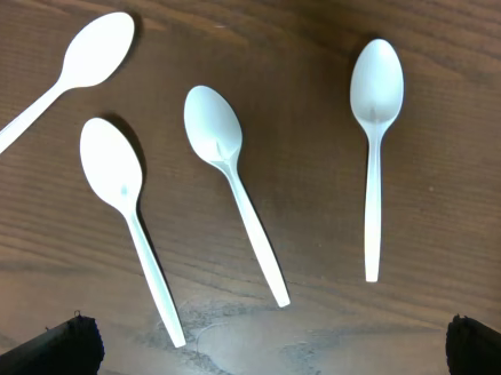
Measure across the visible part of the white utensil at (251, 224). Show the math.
Real size ≈ 16.9 cm
Endpoints: (196, 86), (283, 305)
Size in the image = √((283 − 196)² + (305 − 86)²) = 236 px
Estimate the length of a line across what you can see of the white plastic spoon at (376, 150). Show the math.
Real size ≈ 16.9 cm
Endpoints: (376, 39), (376, 280)
Size in the image = 280 − 39 = 241 px
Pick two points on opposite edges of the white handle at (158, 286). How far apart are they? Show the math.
Real size ≈ 9.9 cm
Endpoints: (130, 215), (181, 345)
Size in the image = √((181 − 130)² + (345 − 215)²) = 140 px
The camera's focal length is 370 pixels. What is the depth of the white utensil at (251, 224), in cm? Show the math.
Distance = focal length × real size ÷ size in the image = 370 × 16.9 ÷ 236 = 26.5 cm
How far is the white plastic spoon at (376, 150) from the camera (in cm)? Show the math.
Distance = focal length × real size ÷ size in the image = 370 × 16.9 ÷ 241 = 25.9 cm
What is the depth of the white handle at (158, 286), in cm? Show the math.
Distance = focal length × real size ÷ size in the image = 370 × 9.9 ÷ 140 = 26.2 cm
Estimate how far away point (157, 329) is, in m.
0.26
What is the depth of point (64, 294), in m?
0.26
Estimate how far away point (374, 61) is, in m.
0.26
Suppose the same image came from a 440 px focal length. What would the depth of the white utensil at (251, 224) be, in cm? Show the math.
Distance = focal length × real size ÷ size in the image = 440 × 16.9 ÷ 236 = 31.5 cm
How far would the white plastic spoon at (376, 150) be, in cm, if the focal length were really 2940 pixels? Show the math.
Distance = focal length × real size ÷ size in the image = 2940 × 16.9 ÷ 241 = 206.2 cm
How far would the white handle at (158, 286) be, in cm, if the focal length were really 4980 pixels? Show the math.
Distance = focal length × real size ÷ size in the image = 4980 × 9.9 ÷ 140 = 352.2 cm
